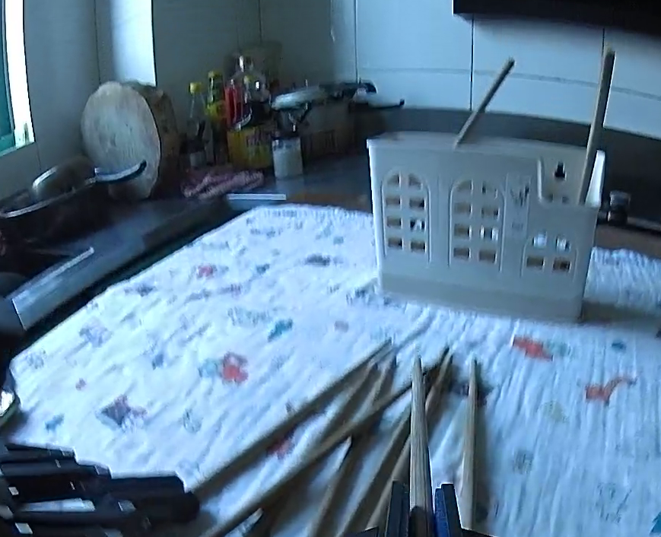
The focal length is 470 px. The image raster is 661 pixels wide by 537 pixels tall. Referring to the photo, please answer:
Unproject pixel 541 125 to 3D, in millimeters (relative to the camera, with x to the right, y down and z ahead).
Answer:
(502, -386, 1062)

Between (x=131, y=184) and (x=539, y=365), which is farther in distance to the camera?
(x=131, y=184)

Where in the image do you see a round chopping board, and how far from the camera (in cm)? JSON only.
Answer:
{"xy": [119, 127], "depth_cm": 97.4}

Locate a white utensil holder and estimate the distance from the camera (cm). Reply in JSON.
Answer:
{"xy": [479, 243], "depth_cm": 36.7}

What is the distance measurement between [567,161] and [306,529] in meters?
0.349

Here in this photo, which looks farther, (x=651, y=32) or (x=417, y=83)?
(x=417, y=83)

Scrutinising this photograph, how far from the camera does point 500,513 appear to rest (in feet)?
0.647

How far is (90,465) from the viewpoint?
216 millimetres

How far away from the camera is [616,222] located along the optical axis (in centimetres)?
66.6

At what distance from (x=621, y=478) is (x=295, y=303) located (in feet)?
1.029

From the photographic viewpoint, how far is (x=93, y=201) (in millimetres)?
955

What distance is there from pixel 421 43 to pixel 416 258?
977 millimetres

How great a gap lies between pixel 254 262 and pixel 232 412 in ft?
0.882

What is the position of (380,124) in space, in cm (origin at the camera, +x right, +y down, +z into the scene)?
(12.5, -40.8, 127.0)

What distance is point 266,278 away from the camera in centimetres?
50.0

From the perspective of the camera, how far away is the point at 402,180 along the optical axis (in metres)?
0.383

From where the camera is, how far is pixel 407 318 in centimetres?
39.1

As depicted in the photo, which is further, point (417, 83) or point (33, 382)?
point (417, 83)

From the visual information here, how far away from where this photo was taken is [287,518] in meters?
0.214
